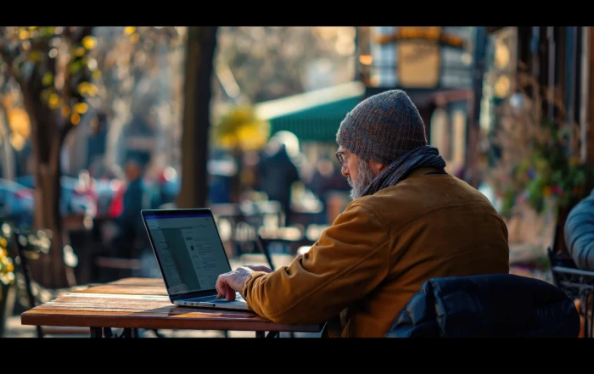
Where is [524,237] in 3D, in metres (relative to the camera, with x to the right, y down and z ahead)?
(2.16, 0.47, 14.60)

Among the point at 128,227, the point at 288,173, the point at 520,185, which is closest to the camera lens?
the point at 520,185

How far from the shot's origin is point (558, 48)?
53.3 ft

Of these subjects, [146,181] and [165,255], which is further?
[146,181]

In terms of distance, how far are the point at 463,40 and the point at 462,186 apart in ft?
55.6

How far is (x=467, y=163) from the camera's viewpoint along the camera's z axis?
2010 cm

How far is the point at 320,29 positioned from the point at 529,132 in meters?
34.3

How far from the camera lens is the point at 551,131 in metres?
14.3

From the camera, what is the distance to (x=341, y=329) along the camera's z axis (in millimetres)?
5797

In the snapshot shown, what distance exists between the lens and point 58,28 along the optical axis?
46.1 feet

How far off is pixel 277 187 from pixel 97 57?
29.0 feet

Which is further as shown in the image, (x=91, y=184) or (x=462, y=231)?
(x=91, y=184)

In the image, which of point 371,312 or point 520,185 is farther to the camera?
point 520,185

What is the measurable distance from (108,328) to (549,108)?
11411 mm

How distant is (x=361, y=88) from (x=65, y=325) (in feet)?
62.9

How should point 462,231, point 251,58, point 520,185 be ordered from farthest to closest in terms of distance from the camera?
point 251,58 → point 520,185 → point 462,231

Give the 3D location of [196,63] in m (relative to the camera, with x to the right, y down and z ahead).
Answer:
(-1.18, -1.46, 18.09)

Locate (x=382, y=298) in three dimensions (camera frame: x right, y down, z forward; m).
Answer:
(0.29, 0.39, 5.30)

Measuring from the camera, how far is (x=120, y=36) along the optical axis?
888 inches

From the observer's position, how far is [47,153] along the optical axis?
18.5 m

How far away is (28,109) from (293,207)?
567 inches

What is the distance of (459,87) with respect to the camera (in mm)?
22003

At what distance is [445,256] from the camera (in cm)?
522
